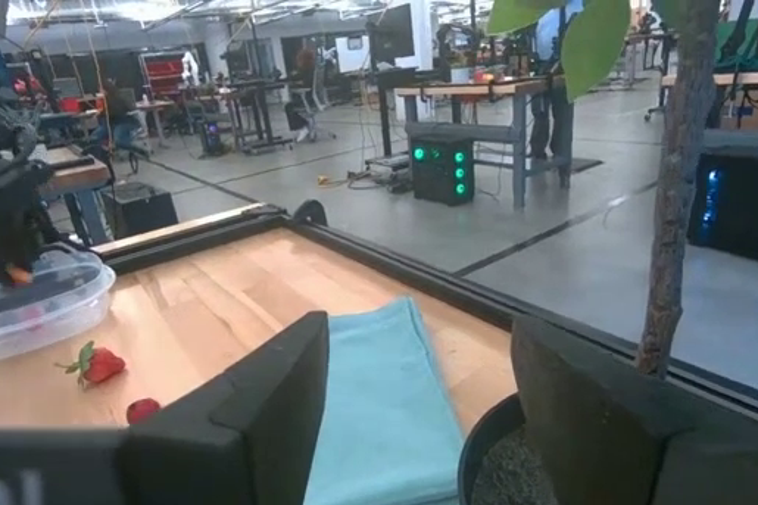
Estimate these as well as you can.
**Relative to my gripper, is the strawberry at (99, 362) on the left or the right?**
Left

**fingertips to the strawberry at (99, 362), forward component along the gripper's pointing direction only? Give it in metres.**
0.288 m

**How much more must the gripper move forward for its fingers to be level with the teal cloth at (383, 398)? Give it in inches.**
8.2 in

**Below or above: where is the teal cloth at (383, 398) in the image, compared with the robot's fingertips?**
Below

